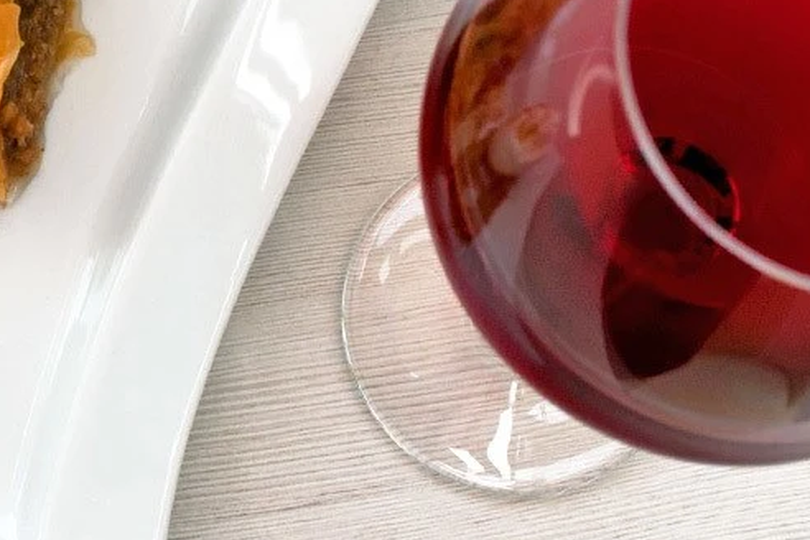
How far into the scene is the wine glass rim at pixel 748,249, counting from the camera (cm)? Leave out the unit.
27
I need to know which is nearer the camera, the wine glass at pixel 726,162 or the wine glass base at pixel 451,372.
wine glass
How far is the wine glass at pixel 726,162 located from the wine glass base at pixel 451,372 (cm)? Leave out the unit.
12
